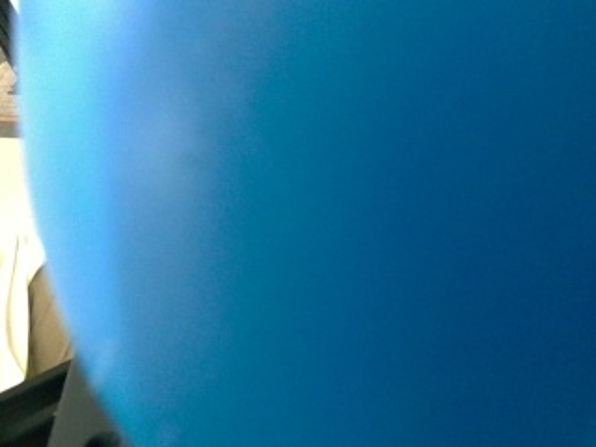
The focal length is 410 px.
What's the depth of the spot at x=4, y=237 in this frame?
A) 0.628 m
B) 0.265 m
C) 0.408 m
C
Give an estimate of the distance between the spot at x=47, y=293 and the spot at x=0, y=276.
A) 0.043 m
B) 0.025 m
A
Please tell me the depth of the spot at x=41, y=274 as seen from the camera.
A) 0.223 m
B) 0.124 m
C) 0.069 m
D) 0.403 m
D
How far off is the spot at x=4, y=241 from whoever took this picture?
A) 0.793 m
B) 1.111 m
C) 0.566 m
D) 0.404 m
D
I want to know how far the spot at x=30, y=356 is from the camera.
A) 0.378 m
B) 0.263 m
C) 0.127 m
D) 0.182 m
A
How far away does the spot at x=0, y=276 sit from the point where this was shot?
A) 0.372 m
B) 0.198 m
A
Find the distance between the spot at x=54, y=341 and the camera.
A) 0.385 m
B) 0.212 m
A
